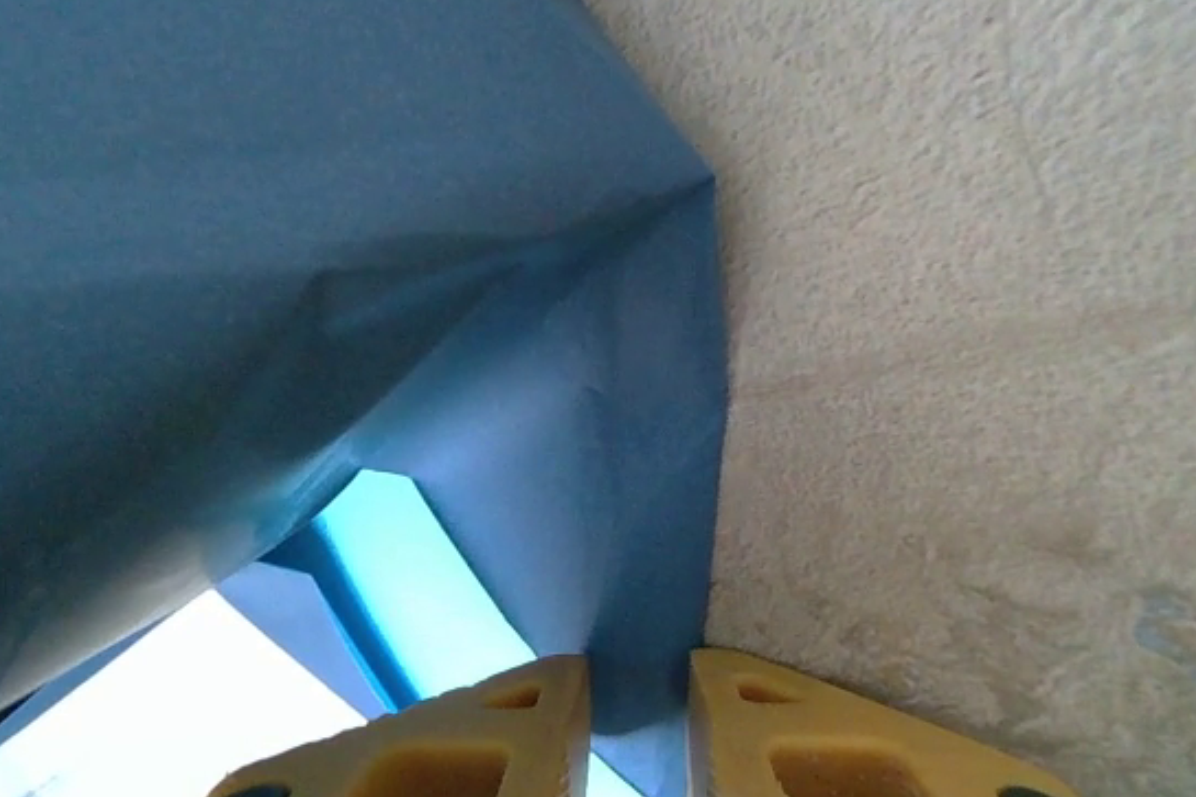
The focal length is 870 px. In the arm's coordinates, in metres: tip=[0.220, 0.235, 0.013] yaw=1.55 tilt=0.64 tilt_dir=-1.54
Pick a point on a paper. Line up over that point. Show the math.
Paper: pixel (602, 429)
Spot straight below the gripper: (646, 688)
Error right in the picture ≈ -0.004 m
Error up in the picture ≈ 0.032 m
Picture right, in the arm's axes = (cos(yaw), sin(yaw)) = (cos(1.55), sin(1.55)) = (0.021, 1.000)
Picture up, in the arm's axes = (-sin(yaw), cos(yaw)) = (-1.000, 0.021)
Move = error right × picture right + error up × picture up = -0.004 × (0.021, 1.000) + 0.032 × (-1.000, 0.021) = (-0.032, -0.003) m
Goal = tip + move = (0.220, 0.235) + (-0.032, -0.003) = (0.188, 0.232) m
Length of the move = √((-0.032)² + (-0.003)²) = 0.032 m
Lined up before the move (within 0.02 m)? 0.032 ≥ 0.02, so no
